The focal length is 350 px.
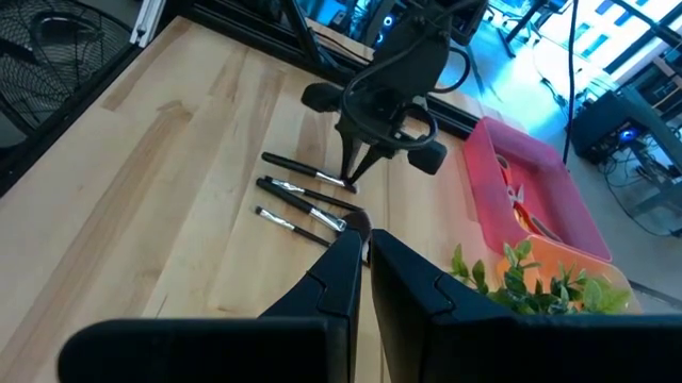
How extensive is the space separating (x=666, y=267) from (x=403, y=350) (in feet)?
11.903

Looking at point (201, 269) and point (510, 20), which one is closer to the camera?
point (201, 269)

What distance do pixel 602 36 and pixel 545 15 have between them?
3.676 ft

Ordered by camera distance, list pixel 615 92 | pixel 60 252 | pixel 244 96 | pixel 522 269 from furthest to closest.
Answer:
pixel 615 92 > pixel 244 96 > pixel 522 269 > pixel 60 252

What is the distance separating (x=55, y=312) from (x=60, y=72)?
37.55 inches

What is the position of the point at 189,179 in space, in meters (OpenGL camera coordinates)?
(-0.161, 0.011, -0.373)

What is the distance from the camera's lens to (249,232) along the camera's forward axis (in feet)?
1.201

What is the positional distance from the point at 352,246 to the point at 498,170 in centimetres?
52.5

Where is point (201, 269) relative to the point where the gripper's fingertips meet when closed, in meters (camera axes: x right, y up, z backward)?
(-0.138, -0.056, -0.213)

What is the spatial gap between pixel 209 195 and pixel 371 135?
18.3 centimetres

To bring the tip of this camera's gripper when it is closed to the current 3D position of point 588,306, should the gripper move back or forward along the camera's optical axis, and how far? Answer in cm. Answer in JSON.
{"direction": "forward", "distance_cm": 15.9}

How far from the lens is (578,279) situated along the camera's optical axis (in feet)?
1.121

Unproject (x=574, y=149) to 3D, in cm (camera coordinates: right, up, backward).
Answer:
(226.3, 38.8, -331.4)

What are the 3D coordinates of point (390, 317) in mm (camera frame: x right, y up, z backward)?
(12, -31, -83)

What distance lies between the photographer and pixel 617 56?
352.0 cm

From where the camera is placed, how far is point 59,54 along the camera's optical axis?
90.6 cm

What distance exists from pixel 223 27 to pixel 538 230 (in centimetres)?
61.9

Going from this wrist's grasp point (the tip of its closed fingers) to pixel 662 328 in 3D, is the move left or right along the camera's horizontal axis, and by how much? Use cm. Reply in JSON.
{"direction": "right", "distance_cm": 2.3}

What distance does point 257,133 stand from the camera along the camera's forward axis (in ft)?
1.498

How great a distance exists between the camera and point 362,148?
522mm

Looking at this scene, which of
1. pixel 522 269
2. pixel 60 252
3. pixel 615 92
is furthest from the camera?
pixel 615 92

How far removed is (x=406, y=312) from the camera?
0.233 feet

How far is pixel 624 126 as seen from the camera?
3.032 m

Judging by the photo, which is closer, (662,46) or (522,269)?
(522,269)

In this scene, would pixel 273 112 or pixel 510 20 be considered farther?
pixel 510 20

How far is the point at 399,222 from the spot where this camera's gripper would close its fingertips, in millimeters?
368

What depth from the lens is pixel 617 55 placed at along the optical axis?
3.518 metres
